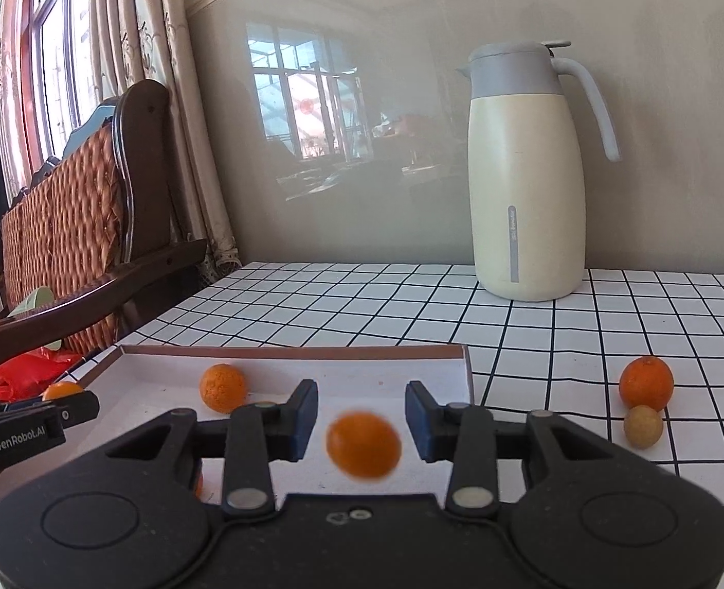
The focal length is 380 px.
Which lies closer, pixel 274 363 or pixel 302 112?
pixel 274 363

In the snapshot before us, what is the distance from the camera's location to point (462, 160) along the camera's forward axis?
1.604 ft

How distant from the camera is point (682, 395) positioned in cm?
20.5

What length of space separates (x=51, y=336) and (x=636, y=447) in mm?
658

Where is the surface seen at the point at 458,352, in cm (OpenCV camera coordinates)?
(6.5, 3.9, 25.1)

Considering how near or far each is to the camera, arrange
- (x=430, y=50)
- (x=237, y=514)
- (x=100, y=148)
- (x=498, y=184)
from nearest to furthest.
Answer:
1. (x=237, y=514)
2. (x=498, y=184)
3. (x=430, y=50)
4. (x=100, y=148)

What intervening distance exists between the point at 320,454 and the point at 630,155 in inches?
18.94

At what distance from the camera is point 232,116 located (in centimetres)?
63.3

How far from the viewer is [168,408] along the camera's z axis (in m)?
0.30

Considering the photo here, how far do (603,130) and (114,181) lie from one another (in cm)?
74.1

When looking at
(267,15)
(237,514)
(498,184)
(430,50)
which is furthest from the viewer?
(267,15)

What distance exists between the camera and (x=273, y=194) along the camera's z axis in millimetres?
660

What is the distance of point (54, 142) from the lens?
4.496 ft

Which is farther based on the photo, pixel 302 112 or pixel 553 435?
pixel 302 112

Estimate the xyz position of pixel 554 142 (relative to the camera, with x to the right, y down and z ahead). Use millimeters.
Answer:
(187, -148, 321)

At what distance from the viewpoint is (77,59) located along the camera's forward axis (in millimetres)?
992

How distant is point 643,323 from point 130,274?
2.243ft

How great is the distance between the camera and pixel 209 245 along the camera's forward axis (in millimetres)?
719

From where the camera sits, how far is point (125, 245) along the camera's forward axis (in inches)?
23.37

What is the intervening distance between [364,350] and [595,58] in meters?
0.45

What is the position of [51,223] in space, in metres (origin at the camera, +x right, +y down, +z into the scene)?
(-0.882, -0.206, 0.815)

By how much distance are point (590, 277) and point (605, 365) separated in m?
0.18
